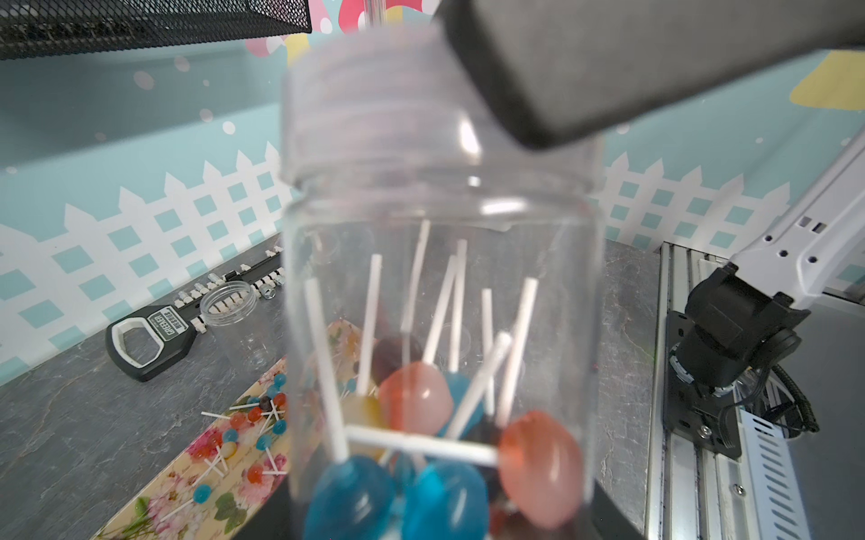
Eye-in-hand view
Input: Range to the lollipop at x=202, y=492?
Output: Its depth is about 305 millimeters.
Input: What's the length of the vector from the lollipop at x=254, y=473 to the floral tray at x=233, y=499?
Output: Around 25 millimeters, point to point.
